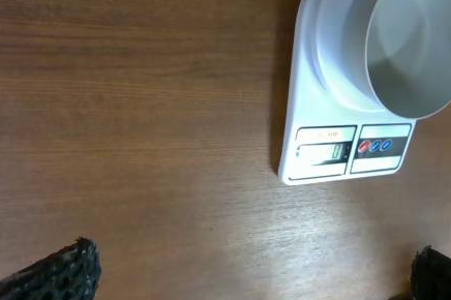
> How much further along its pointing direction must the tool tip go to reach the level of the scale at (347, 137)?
23.0 centimeters
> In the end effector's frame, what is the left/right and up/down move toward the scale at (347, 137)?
Right: 8.4 centimeters / down: 6.5 centimeters
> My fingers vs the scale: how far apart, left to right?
Right: 8.4 centimeters
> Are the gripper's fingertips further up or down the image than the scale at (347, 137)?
Down
